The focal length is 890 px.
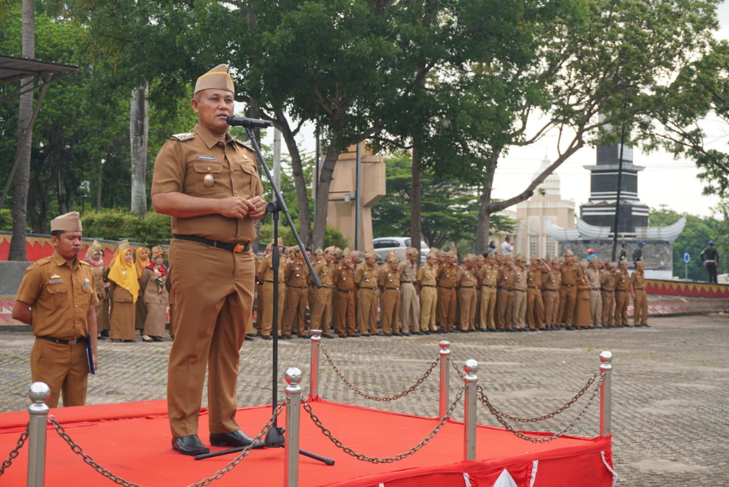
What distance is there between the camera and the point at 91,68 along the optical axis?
32906mm

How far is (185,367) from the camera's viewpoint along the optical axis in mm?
5242

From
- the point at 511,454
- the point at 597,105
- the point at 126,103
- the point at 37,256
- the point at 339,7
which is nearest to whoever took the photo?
the point at 511,454

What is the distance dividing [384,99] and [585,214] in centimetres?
3238

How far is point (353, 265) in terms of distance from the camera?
67.7ft

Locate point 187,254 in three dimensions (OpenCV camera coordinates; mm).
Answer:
(-1028, 66, 5191)

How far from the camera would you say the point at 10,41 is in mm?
35219

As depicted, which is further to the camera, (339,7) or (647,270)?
(647,270)

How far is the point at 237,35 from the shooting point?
2066 centimetres

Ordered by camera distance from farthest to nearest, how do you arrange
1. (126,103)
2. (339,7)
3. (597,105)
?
(126,103)
(597,105)
(339,7)

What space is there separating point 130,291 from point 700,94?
20548 mm

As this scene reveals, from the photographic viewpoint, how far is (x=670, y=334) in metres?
24.1

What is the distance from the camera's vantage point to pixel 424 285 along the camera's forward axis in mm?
22047

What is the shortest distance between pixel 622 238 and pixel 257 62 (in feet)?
108

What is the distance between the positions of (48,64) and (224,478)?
12.1m

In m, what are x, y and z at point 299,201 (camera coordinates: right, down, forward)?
(-1.74, -1.11, 23.86)

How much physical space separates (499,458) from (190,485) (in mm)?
2246

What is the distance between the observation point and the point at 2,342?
16.2 m

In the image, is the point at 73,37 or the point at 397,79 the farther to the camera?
the point at 73,37

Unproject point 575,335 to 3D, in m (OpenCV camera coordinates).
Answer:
(5.53, 2.42, 23.39)

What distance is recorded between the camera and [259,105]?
22.6 metres

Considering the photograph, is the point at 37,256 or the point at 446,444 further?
the point at 37,256

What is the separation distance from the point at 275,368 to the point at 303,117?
1870 cm
